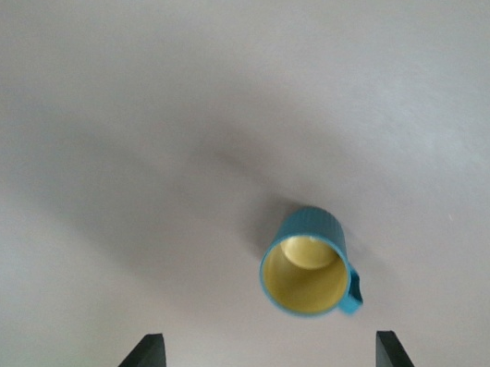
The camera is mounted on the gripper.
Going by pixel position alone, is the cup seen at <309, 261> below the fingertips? No.
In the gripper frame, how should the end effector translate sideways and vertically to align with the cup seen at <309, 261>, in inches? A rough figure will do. It's 1 in right and 1 in down.
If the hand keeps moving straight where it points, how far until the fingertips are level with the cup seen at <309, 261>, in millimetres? Still 236 mm.
